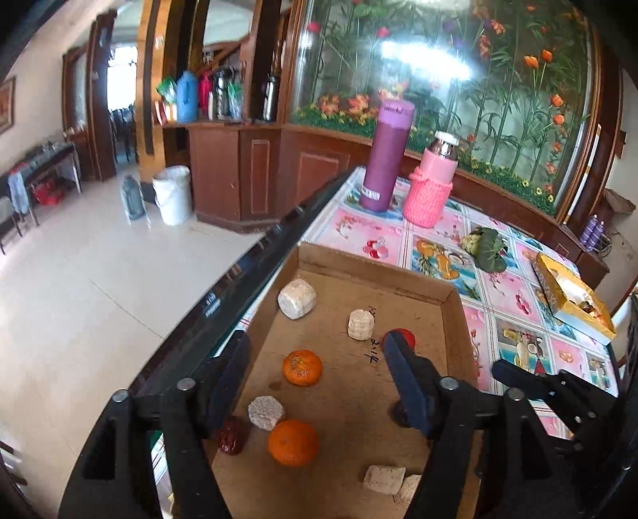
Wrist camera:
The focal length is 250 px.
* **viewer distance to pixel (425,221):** 44 centimetres
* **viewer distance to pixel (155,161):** 156 centimetres
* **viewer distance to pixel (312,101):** 117 centimetres
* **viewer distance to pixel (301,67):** 104 centimetres
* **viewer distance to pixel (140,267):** 127 centimetres
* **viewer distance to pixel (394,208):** 50 centimetres
